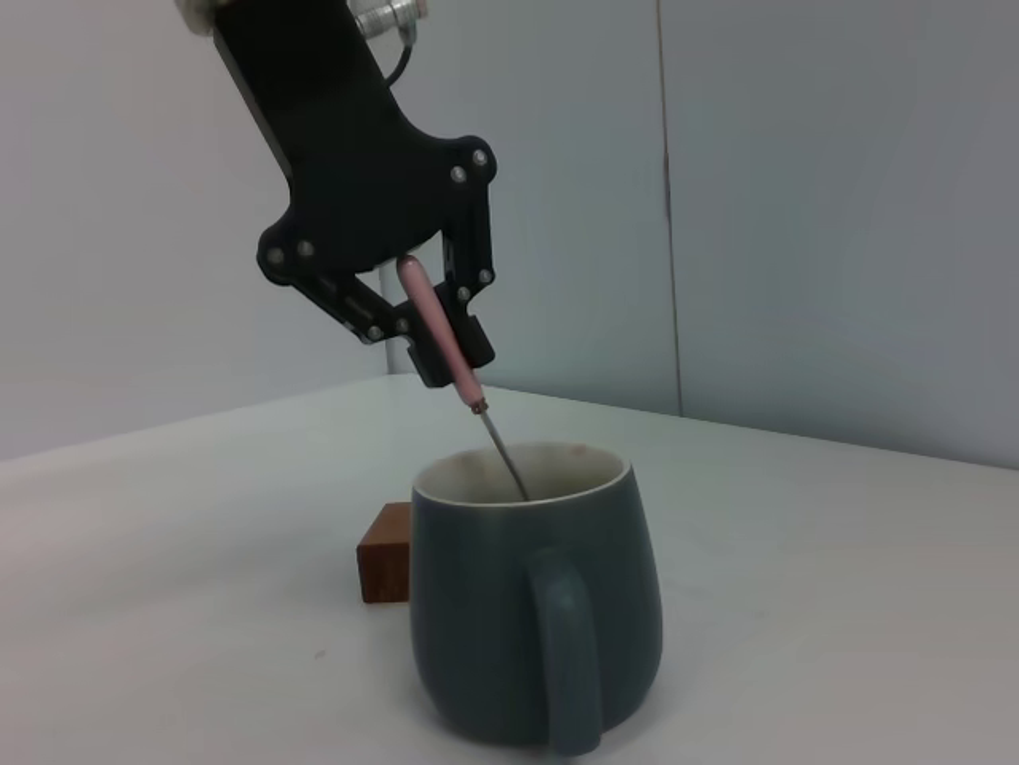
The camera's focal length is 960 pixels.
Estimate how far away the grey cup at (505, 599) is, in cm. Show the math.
Real size ≈ 8.7 cm
Opposite edges: (409, 599), (659, 599)
Apparent size = 659 - 409 = 250 px
Depth = focal length × real size / apparent size = 960 × 8.7 / 250 = 33.4 cm
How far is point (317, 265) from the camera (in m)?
0.328
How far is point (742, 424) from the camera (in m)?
0.731
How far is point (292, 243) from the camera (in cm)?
32.5
